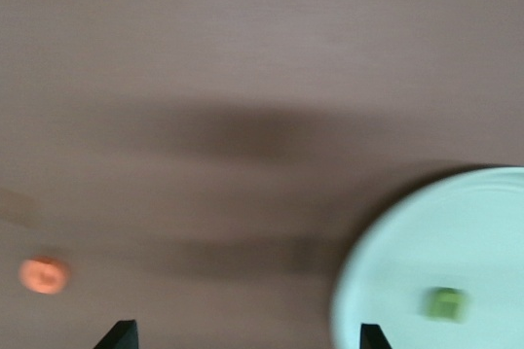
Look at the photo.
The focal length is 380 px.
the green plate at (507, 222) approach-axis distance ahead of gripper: 0.085m
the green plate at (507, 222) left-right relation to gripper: right
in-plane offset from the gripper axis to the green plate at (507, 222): right 0.164m, then up 0.031m
